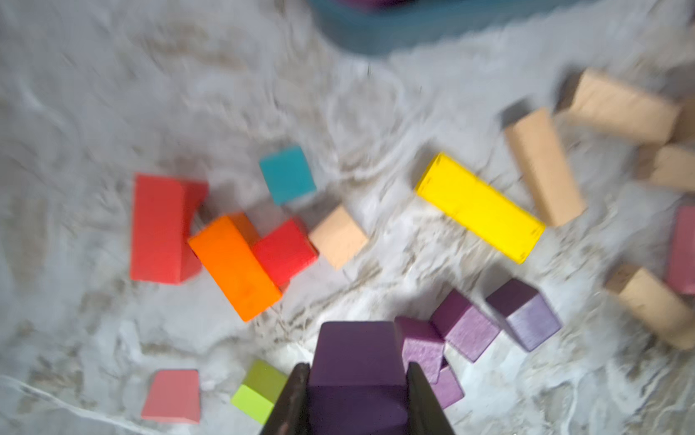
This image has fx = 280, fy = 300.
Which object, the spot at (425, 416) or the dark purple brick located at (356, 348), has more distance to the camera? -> The dark purple brick located at (356, 348)
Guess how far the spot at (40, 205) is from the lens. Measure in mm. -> 189 millimeters
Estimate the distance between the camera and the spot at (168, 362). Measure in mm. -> 202 millimeters
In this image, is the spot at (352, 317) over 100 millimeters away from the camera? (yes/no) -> Yes
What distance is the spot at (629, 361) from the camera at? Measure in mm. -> 208 millimeters
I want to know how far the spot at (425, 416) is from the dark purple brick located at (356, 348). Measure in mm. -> 30 millimeters
